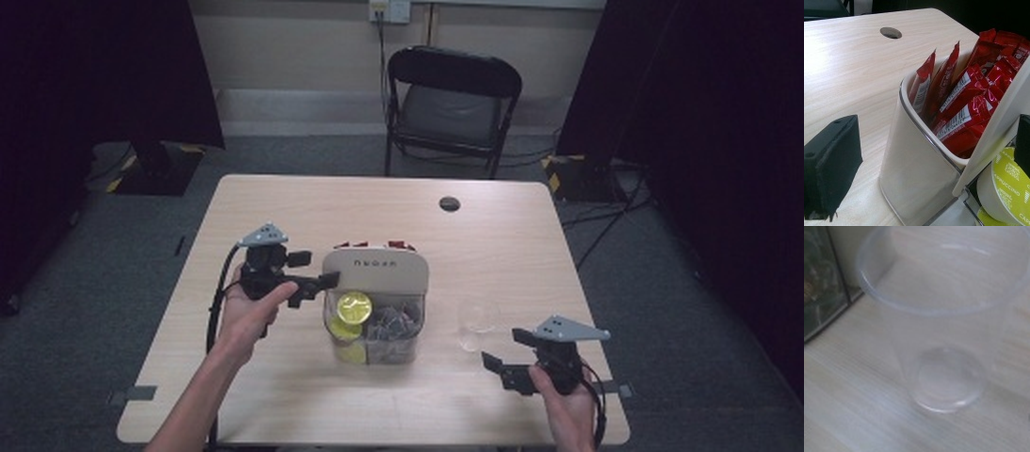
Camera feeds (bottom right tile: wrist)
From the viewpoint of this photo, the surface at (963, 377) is 18.0 centimeters away.
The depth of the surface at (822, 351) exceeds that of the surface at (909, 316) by 10.4 centimeters.
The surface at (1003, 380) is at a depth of 20.2 centimeters.
